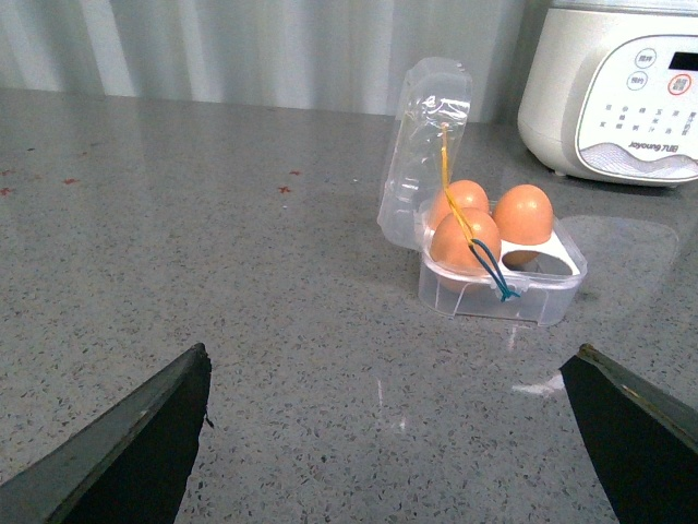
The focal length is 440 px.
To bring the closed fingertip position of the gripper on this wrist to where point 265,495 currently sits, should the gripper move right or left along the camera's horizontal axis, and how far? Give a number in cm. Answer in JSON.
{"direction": "left", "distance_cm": 4.2}

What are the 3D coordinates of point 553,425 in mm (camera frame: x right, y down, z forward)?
(98, 75, 206)

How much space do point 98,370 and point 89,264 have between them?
10.9cm

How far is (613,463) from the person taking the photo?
0.09 meters

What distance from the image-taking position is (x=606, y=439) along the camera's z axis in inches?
3.42

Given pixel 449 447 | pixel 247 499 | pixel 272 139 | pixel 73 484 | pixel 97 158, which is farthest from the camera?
pixel 272 139

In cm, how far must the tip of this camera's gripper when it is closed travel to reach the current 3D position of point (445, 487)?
10.6

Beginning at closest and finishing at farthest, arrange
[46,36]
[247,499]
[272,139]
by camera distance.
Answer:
1. [247,499]
2. [272,139]
3. [46,36]

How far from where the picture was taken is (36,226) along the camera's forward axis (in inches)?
13.45

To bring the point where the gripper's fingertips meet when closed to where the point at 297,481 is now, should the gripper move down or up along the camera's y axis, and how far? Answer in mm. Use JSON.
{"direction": "down", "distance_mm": 65}

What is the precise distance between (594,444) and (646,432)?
0.051 ft

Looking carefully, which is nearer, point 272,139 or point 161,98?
point 272,139

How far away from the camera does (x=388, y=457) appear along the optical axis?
0.613ft

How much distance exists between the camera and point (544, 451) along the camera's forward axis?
193mm

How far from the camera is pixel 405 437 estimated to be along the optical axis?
19.6 centimetres

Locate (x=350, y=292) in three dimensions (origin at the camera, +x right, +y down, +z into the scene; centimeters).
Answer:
(0.2, 1.6, 28.8)

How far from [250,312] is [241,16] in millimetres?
587

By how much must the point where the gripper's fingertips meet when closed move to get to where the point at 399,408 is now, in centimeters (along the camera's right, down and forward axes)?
(1.6, 4.6, 10.8)

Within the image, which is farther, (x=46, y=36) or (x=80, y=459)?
(x=46, y=36)

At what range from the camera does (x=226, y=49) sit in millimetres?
692

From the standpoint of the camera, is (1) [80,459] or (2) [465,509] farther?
(2) [465,509]

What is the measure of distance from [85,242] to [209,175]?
0.16 meters

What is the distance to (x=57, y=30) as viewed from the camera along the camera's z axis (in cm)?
69.3

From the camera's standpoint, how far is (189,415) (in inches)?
3.45

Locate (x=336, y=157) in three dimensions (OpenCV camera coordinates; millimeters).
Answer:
(-14, -131, 517)

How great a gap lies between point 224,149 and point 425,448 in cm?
44.4

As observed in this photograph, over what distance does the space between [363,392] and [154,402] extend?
15.1 cm
